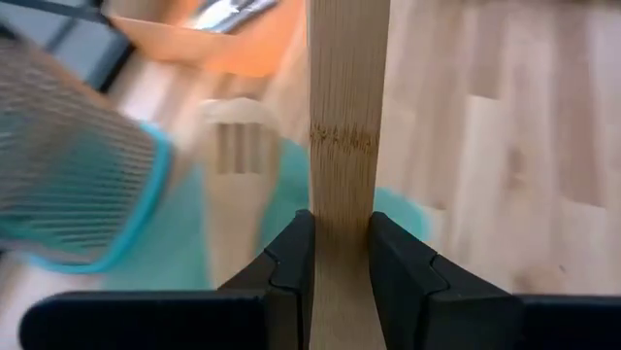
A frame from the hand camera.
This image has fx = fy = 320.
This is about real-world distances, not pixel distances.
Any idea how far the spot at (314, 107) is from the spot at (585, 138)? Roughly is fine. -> around 37 centimetres
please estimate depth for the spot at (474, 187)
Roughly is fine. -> around 31 centimetres
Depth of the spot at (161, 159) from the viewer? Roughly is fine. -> around 31 centimetres
